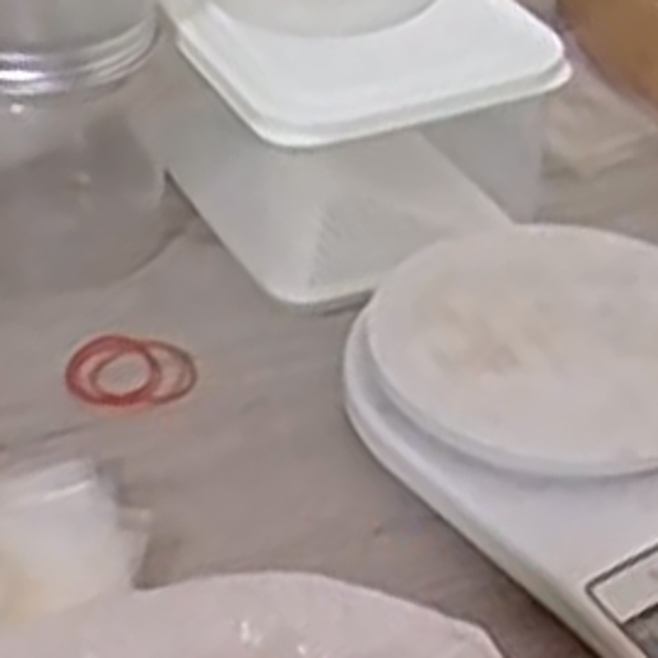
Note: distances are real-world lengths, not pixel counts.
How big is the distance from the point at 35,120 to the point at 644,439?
25.7 centimetres

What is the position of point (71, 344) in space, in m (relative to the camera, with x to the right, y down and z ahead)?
(-0.100, 0.006, 0.632)

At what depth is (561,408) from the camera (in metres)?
0.547

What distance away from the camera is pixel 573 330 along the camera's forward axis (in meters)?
0.581

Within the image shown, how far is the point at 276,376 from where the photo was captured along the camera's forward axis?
24.52 inches

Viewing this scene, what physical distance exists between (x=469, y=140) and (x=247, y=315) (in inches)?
5.43

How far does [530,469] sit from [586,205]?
0.201 m

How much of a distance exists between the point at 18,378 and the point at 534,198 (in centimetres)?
22.5

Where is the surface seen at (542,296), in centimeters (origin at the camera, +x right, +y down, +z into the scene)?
(7.7, -1.2, 60.2)

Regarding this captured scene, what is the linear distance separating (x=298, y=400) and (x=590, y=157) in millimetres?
201

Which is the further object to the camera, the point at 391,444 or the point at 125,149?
the point at 125,149

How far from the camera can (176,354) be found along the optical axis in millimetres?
626

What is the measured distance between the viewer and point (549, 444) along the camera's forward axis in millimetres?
535

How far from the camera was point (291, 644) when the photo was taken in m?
0.294

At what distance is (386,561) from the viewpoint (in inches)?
21.38

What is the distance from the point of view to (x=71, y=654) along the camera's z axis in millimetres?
287

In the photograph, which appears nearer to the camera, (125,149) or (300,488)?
(300,488)

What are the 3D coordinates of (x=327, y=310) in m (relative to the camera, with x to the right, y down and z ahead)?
(-0.001, -0.007, 0.645)

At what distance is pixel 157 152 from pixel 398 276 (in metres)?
0.150

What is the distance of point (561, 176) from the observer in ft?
2.352
